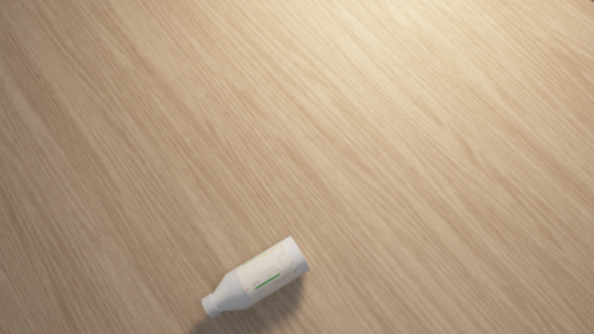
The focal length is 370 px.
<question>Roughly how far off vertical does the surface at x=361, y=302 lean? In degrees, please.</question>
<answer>90°</answer>
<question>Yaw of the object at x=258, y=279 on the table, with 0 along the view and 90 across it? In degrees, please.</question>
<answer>62°</answer>
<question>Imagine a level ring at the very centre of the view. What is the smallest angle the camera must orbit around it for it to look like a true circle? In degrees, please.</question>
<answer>21°</answer>
